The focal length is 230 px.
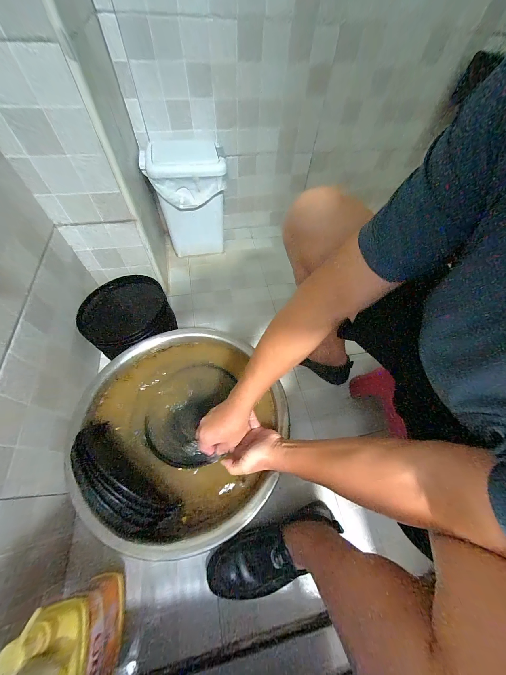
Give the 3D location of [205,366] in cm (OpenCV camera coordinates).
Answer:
(-12.3, 7.6, 59.7)

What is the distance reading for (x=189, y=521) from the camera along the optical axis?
1.425ft

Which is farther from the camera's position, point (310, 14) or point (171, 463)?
point (310, 14)

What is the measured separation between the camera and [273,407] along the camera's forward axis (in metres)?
0.551

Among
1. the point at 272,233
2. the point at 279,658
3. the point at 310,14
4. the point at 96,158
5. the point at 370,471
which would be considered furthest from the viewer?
the point at 272,233

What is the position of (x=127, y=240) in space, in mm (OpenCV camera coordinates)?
(-372, -288, 685)

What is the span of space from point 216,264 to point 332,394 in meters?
0.697

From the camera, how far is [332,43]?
72.8cm

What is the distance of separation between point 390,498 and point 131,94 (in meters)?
1.169

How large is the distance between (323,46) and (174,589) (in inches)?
57.41

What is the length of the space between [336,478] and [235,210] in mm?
1116

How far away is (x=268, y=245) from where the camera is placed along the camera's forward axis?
1.053 m

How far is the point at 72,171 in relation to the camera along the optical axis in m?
0.520

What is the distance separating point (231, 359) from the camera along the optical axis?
61.1cm

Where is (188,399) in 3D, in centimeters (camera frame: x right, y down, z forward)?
(-15.5, 14.9, 55.5)

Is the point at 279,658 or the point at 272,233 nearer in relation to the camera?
the point at 279,658

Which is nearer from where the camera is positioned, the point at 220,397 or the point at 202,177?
the point at 220,397

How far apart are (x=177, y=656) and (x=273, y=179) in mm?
1405

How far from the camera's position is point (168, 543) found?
406mm

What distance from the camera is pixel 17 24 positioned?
35.5 cm

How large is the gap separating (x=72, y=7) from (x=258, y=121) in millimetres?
560

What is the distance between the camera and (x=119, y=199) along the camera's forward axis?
0.577 metres

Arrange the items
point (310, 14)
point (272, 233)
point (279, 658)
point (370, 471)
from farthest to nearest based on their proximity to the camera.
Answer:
point (272, 233) > point (310, 14) > point (279, 658) > point (370, 471)
